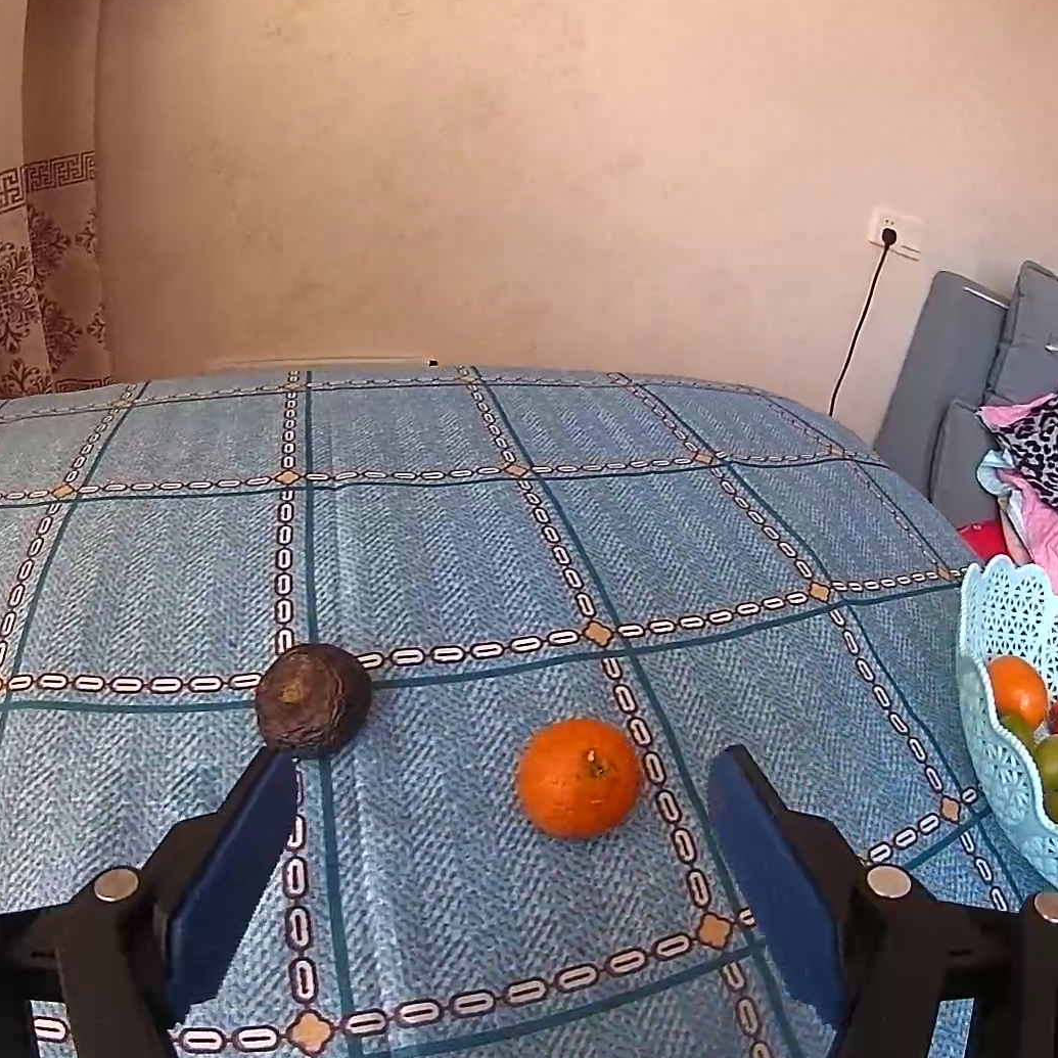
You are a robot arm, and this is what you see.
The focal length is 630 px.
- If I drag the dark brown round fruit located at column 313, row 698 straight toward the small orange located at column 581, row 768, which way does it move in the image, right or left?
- Right.
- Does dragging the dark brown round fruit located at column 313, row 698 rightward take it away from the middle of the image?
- No.
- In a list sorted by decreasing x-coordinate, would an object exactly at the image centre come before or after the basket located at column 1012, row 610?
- After.
